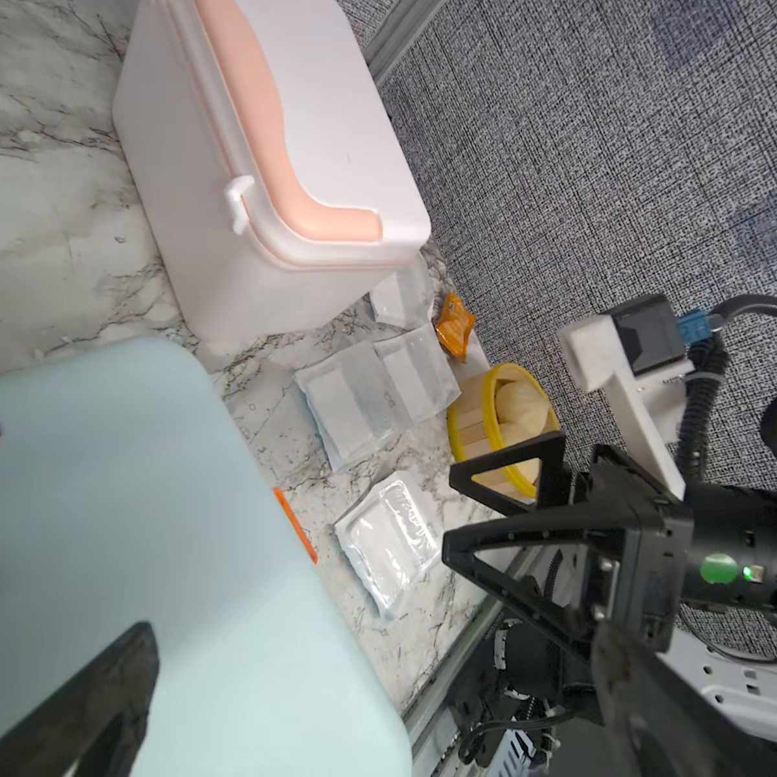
Tell me the along-axis distance from the gripper's tips to the lid at (302,125). Measure in metres. Round it. 0.24 m
I need to center on the lid at (302,125). Shift left or right? left
